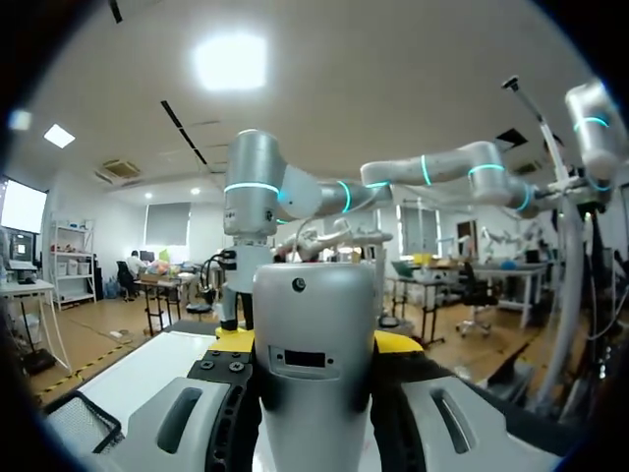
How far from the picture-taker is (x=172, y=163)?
2802 mm

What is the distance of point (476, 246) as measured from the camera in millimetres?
4298

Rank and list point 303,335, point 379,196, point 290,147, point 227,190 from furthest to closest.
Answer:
1. point 290,147
2. point 379,196
3. point 227,190
4. point 303,335

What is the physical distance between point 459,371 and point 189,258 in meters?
5.156

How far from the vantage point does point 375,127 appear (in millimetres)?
2384

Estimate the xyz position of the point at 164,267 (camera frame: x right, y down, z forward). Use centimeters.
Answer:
(-156.3, 25.1, 166.9)

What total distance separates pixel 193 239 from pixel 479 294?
5436 millimetres

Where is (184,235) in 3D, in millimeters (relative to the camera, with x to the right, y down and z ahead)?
(-3162, -178, 4137)

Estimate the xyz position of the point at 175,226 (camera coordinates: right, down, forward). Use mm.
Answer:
(-3414, -391, 4076)

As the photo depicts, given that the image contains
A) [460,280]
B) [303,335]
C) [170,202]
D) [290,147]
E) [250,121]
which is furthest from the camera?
[170,202]

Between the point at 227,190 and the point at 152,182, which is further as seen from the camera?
the point at 152,182

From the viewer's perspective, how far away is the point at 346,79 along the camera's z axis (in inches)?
61.37

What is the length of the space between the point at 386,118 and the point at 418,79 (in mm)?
779

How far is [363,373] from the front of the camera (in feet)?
0.231

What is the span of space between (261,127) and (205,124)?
0.755 m

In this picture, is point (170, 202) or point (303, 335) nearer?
point (303, 335)

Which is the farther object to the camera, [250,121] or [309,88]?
[250,121]

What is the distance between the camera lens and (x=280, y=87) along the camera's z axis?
5.399 ft

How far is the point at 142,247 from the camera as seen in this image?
145.11 inches

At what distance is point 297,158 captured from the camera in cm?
330.6

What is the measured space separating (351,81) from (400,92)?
55.4 centimetres

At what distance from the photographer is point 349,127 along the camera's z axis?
2.433m

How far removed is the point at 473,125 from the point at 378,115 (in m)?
1.380
